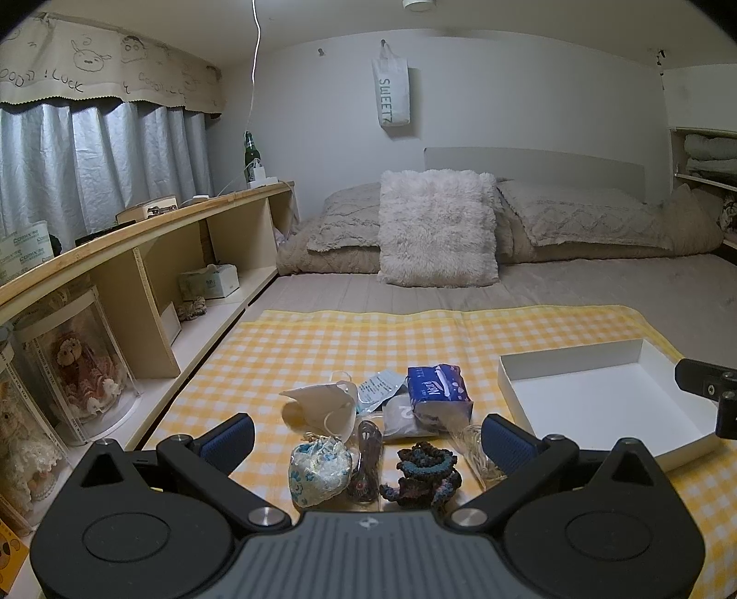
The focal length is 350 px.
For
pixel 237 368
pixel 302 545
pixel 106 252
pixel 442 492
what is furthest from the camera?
pixel 237 368

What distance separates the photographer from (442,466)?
1.082ft

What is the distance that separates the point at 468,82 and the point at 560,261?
0.836 metres

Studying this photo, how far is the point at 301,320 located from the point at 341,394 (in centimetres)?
40.7

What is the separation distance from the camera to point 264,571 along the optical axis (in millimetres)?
44

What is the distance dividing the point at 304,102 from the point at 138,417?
1.334m

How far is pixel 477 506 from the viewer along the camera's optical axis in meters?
0.062

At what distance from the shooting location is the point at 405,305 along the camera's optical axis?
869 millimetres

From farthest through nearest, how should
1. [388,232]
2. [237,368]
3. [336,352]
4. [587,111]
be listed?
[587,111] > [388,232] > [336,352] > [237,368]

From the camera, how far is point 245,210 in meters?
1.079

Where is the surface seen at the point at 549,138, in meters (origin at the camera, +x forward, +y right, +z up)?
(1.176, 0.799, 0.855)

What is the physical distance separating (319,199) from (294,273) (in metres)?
0.453

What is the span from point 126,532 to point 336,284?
3.302ft

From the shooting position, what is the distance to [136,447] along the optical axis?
41.7cm

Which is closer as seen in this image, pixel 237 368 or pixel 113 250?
pixel 113 250

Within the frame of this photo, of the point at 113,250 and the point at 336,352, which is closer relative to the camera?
the point at 113,250

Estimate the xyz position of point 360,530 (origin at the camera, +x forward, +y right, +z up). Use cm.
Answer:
(5.5, -0.1, -3.6)

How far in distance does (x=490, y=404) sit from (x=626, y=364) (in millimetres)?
298

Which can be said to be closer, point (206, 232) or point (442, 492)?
point (442, 492)

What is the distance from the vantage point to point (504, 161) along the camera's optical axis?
1250 millimetres

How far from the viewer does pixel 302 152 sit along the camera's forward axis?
1.300 meters

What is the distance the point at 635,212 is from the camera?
0.994m

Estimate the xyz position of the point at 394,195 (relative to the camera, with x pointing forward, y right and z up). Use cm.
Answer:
(98.5, 8.0, 41.9)
